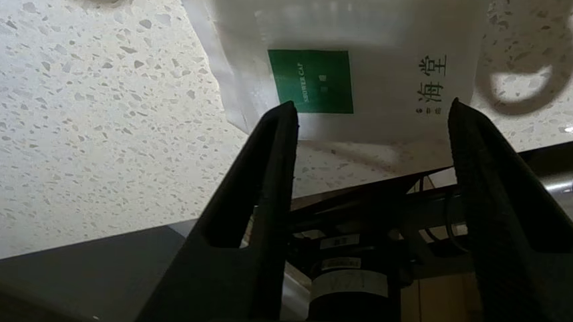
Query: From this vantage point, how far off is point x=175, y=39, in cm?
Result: About 16.3 cm.
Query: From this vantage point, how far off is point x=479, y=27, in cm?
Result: About 12.9 cm.
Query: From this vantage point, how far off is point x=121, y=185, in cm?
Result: About 25.3 cm.
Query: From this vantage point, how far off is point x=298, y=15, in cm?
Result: About 14.0 cm.
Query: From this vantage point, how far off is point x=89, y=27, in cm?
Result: About 16.5 cm.
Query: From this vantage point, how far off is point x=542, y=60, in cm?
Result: About 14.2 cm.
